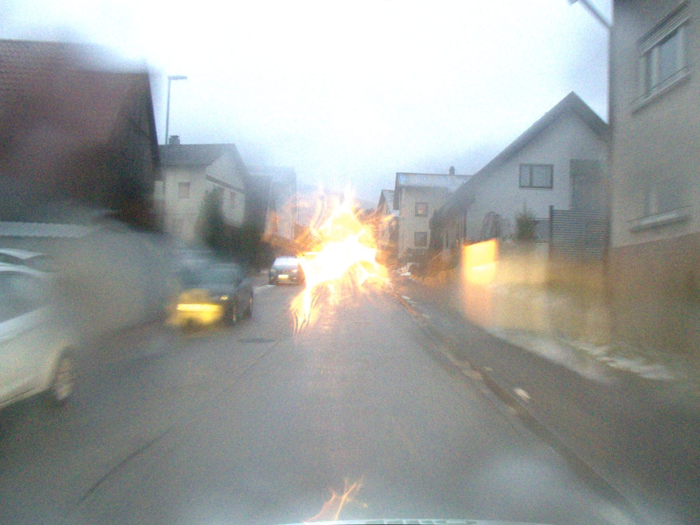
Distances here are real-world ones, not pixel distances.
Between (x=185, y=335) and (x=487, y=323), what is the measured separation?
6705 mm

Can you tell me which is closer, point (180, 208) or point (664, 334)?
point (664, 334)

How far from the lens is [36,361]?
6822mm

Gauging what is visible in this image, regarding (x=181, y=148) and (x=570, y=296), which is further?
(x=181, y=148)

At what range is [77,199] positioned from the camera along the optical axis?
20469 millimetres

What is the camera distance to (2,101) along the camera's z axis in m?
21.2

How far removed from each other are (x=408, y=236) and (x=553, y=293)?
49051mm

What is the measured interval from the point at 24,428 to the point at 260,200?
60251 mm

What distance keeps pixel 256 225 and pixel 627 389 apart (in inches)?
1845

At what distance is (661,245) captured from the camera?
13.0 metres

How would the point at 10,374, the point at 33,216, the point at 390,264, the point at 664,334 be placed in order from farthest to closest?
the point at 390,264, the point at 33,216, the point at 664,334, the point at 10,374

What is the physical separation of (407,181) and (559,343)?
58796mm

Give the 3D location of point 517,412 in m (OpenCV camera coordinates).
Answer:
(1.68, 1.43, 7.01)

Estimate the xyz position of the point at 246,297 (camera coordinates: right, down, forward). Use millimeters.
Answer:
(-2331, 760, 16067)

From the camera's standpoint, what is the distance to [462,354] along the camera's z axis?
11.3 metres

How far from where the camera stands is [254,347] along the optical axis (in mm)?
12263

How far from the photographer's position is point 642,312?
45.4ft

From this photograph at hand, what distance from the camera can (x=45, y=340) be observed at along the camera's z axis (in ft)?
23.0

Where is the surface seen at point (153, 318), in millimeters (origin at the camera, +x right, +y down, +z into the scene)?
(-4707, 1284, 17252)

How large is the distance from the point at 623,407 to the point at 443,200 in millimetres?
62630

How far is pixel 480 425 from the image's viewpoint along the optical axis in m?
6.43

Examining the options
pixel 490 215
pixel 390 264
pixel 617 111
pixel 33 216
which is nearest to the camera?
pixel 617 111

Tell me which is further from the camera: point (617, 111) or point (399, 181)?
point (399, 181)
